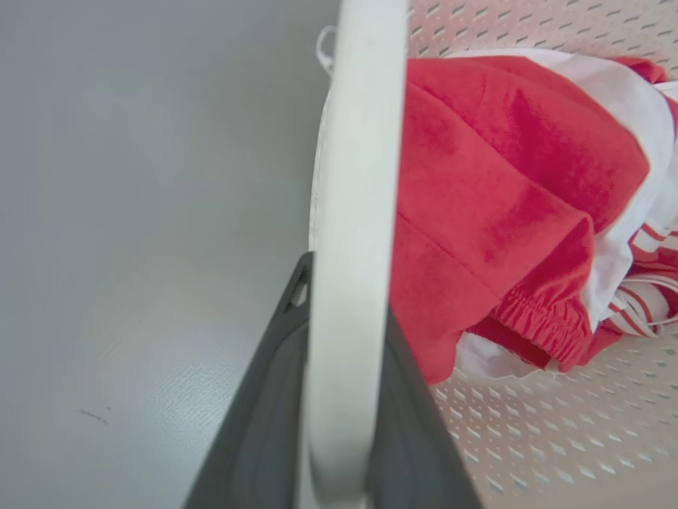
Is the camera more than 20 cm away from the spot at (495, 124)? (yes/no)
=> No
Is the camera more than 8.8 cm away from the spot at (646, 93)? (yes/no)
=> Yes
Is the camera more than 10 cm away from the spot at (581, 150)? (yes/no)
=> Yes
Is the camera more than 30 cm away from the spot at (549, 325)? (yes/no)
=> No
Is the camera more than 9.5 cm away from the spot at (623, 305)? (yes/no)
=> Yes
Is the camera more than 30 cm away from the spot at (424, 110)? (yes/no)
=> No
